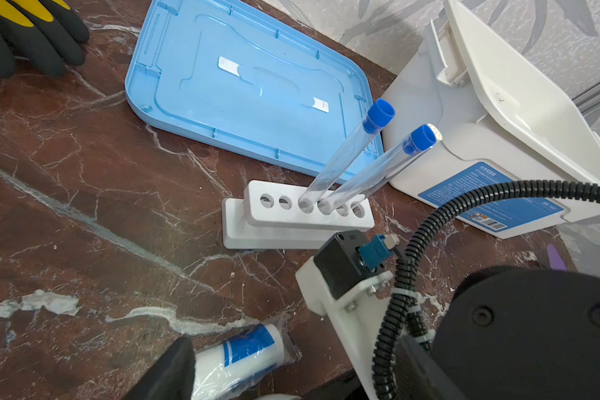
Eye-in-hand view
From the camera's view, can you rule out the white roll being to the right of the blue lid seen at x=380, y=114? yes
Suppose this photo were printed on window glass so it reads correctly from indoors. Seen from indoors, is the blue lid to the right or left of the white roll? right
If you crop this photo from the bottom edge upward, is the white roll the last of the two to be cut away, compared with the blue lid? no
